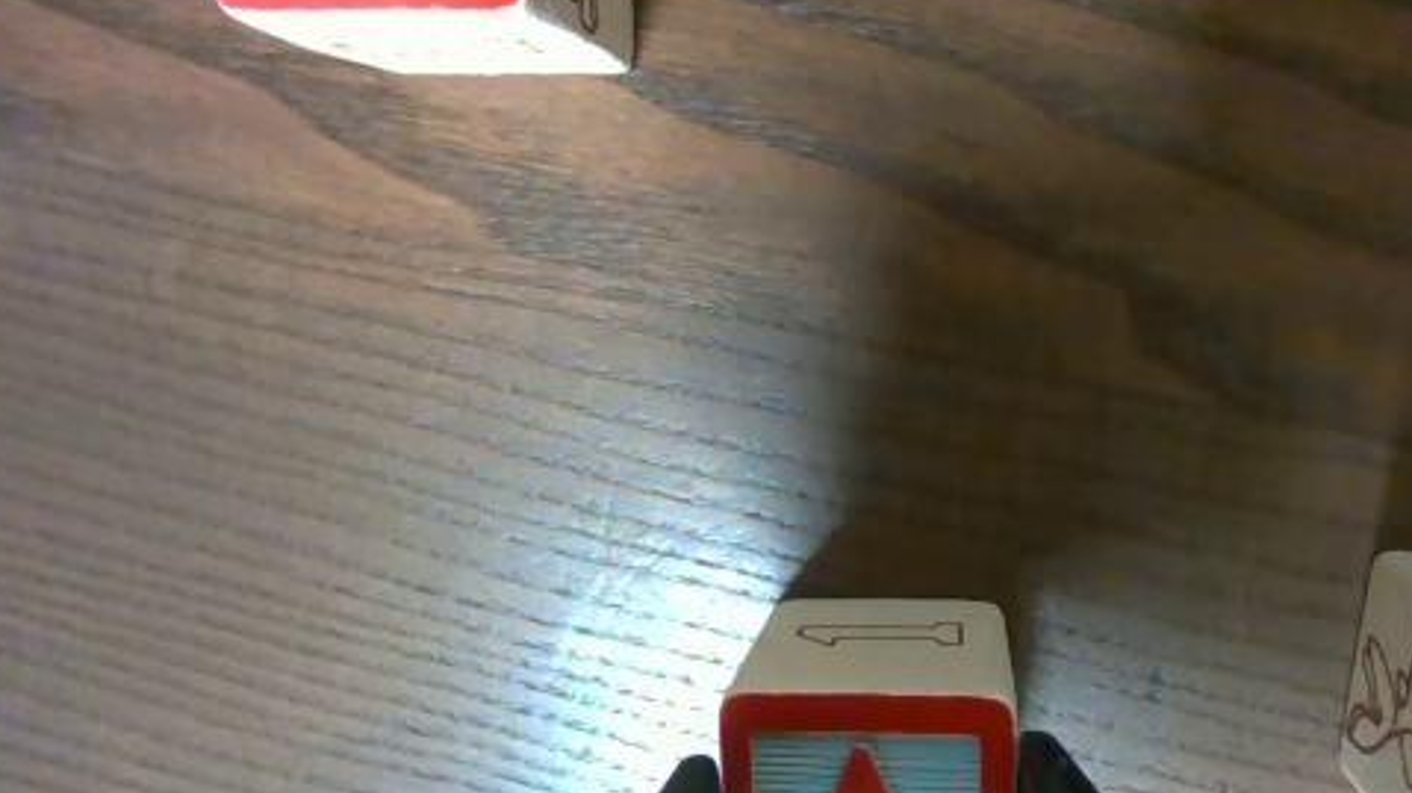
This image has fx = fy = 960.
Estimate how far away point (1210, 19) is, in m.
0.11
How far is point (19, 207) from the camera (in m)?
0.12
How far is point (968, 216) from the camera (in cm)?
11.3
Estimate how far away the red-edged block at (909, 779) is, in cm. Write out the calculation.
Actual size: about 2.6 cm
Opposite edges: (726, 779), (1012, 779)
Size in pixels = 1012 - 726 = 286 px
Distance = focal length * actual size / size in pixels = 960 * 2.6 / 286 = 8.7 cm
